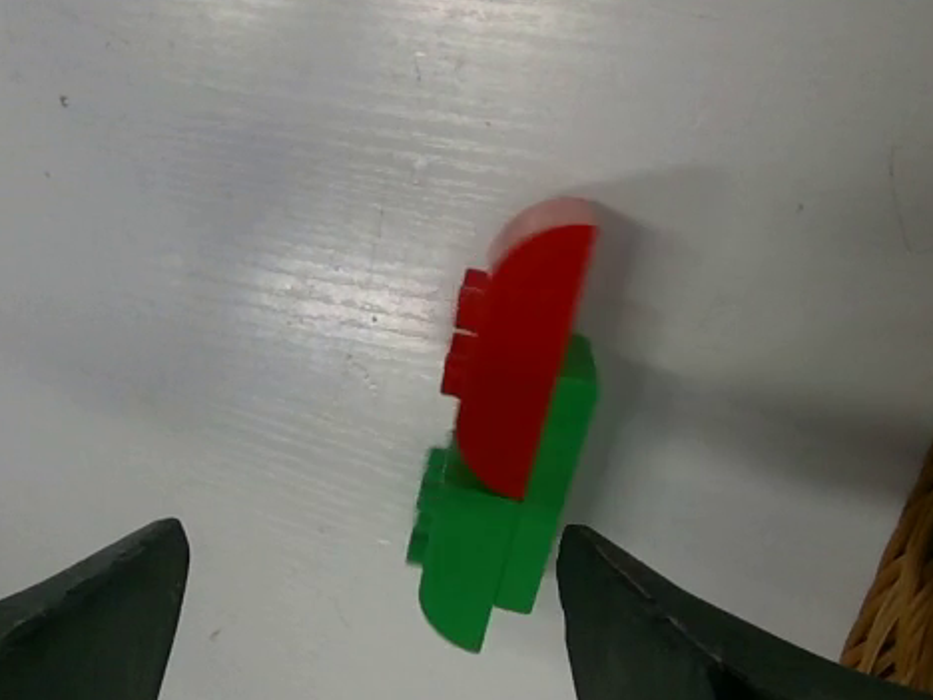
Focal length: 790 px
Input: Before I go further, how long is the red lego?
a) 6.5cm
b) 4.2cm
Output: a
